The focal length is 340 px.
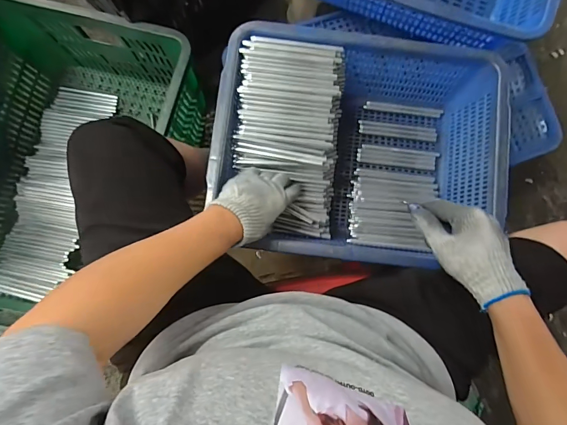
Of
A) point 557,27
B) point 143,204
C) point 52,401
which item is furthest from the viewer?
point 557,27

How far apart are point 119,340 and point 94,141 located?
25.3 centimetres

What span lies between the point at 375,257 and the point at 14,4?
2.711 feet

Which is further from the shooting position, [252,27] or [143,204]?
[252,27]

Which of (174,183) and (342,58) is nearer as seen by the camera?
(174,183)

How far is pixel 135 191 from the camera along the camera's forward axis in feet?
1.42

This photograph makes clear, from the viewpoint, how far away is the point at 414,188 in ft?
1.98

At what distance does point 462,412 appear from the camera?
0.835 ft

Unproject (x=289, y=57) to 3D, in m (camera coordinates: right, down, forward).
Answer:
(0.011, -0.247, 0.543)

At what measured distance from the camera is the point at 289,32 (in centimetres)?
53.9

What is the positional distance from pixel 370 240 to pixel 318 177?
0.13 m

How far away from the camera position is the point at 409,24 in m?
0.62

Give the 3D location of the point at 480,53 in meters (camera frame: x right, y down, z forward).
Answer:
(0.311, -0.251, 0.520)

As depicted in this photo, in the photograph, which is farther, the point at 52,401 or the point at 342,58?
the point at 342,58

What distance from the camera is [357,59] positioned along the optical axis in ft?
2.13

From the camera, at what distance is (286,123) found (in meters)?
0.55

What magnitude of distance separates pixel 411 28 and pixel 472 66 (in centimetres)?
14.9

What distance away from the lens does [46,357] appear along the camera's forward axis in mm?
225

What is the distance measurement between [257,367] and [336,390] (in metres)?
0.06

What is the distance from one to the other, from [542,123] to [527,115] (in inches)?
1.23

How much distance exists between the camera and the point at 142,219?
1.444 feet

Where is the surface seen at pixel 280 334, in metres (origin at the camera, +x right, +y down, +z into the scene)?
(-0.002, 0.122, 0.340)

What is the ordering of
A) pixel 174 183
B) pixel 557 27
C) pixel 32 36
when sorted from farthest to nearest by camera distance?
pixel 557 27, pixel 32 36, pixel 174 183
